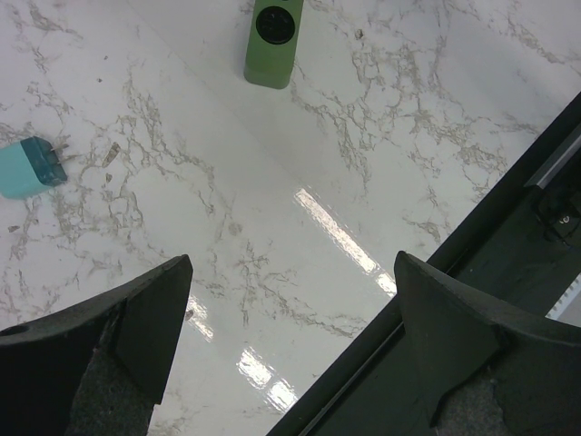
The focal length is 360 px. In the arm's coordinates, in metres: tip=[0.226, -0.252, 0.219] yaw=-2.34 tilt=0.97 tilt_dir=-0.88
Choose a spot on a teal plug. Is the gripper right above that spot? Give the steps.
Teal plug: at (28, 168)
Spot straight below the gripper: (261, 255)
Offset right in the image ≈ -0.198 m
Offset up in the image ≈ 0.075 m
Image right, in the arm's axes = (cos(yaw), sin(yaw)) = (cos(-2.34), sin(-2.34)) = (-0.696, -0.718)
Image up, in the arm's axes = (-sin(yaw), cos(yaw)) = (0.718, -0.696)
Move = offset right * image right + offset up * image up = -0.198 * (-0.696, -0.718) + 0.075 * (0.718, -0.696) = (0.192, 0.090) m
New position = tip + move = (0.226, -0.252) + (0.192, 0.090) = (0.418, -0.162) m
Length of the move = sqrt(0.192^2 + 0.090^2) = 0.212 m
Lined up (within 0.02 m)? 0.212 >= 0.02, so no
